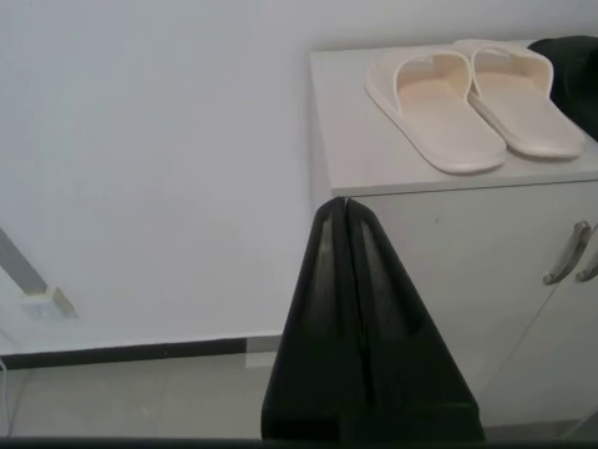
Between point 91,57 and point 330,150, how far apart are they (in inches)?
15.21

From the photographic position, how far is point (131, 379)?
1.026 m

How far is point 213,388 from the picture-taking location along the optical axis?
1.008 meters

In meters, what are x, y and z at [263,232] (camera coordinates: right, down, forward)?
(-0.069, 0.016, 0.780)

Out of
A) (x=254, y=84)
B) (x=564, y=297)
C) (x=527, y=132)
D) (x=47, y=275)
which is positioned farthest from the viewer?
(x=47, y=275)

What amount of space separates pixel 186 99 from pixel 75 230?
0.348 metres

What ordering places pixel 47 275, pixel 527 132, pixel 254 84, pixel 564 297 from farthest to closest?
1. pixel 47 275
2. pixel 254 84
3. pixel 564 297
4. pixel 527 132

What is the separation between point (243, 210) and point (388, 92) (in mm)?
399

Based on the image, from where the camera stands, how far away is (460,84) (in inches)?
16.20

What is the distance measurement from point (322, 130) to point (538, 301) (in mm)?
337

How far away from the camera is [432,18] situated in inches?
21.48

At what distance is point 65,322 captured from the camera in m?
0.940

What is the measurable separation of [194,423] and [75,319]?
36.7 centimetres

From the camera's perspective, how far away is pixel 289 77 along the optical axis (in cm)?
58.1

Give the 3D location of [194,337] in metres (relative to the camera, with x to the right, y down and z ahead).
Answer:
(-0.262, 0.283, 1.017)

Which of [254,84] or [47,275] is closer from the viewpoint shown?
[254,84]

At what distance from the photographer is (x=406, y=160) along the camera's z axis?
0.359m

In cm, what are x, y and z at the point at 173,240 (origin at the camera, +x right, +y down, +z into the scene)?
(-24.0, 3.0, 78.0)

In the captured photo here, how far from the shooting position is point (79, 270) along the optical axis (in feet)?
2.698

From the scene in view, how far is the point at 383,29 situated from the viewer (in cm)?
55.0

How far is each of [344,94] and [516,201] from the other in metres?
0.213

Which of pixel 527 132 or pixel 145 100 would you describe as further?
pixel 145 100

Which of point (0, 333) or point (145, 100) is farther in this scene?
point (0, 333)
